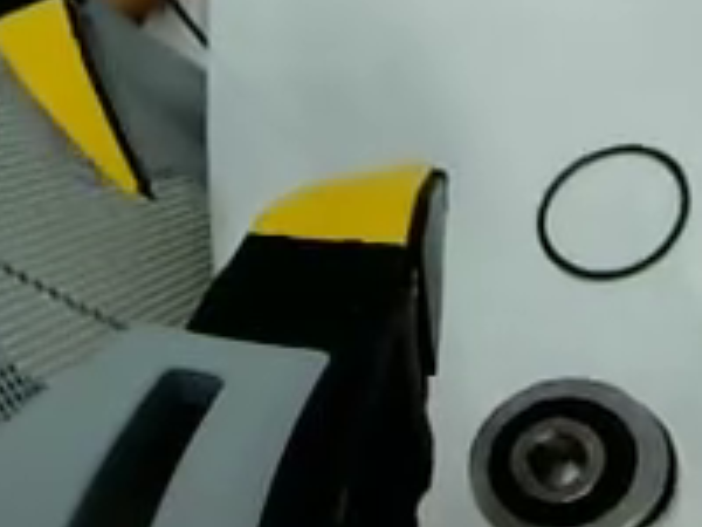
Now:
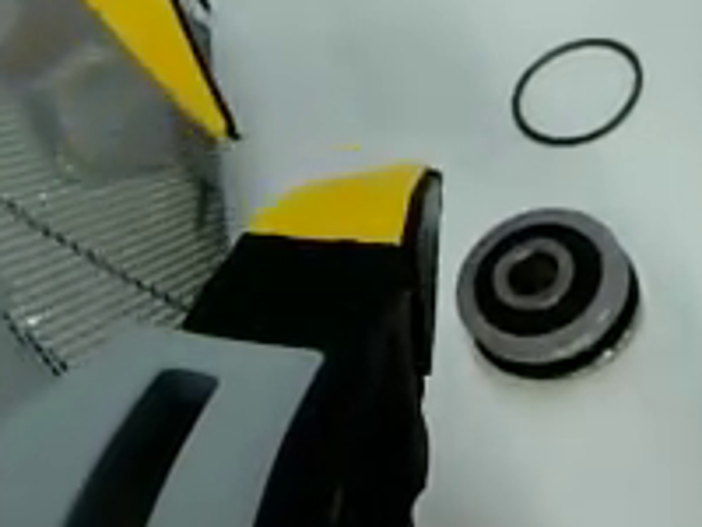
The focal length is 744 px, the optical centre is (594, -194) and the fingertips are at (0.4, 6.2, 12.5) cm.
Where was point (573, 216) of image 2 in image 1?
[602, 388]
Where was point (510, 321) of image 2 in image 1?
[534, 512]
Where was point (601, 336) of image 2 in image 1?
[636, 524]
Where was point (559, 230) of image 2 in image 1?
[587, 407]
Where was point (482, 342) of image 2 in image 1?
out of view
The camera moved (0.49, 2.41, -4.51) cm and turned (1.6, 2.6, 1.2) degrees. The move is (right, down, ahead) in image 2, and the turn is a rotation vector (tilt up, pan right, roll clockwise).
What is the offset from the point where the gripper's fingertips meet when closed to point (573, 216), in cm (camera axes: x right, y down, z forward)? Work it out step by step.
In image 1: (602, 388)
Lens distortion: too large to triangulate
Estimated depth ~ 16.0 cm
Right of the camera ~ -0.5 cm
Down from the camera ~ 9.8 cm
From the fingertips = (right, down, depth) - fingertips = (-0.5, 9.8, 16.0) - (0.4, 6.2, 12.5) = (-0.9, 3.6, 3.5) cm
Between the fingers? no
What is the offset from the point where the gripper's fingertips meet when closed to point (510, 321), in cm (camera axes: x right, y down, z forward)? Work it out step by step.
In image 1: (534, 512)
Lens distortion: too large to triangulate
Estimated depth ~ 13.5 cm
Right of the camera ~ -1.9 cm
Down from the camera ~ 11.3 cm
From the fingertips = (right, down, depth) - fingertips = (-1.9, 11.3, 13.5) - (0.4, 6.2, 12.5) = (-2.3, 5.1, 1.0) cm
Between the fingers? no
